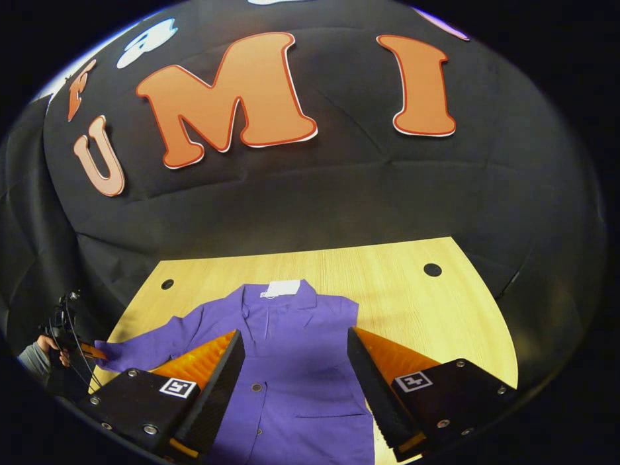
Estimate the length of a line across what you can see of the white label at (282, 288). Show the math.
True span ≈ 9.0 cm
Endpoints: (265, 290), (299, 288)
Span in the image = √((299 − 265)² + (290 − 288)²) = 34 px
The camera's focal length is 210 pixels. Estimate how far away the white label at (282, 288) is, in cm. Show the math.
Depth = focal length × true span ÷ span in the image = 210 × 9.0 ÷ 34 = 55.6 cm
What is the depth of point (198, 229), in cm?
62.0
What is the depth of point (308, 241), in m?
0.636
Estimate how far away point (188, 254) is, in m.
0.731
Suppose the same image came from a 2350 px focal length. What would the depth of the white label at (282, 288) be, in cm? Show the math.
Depth = focal length × true span ÷ span in the image = 2350 × 9.0 ÷ 34 = 622.1 cm
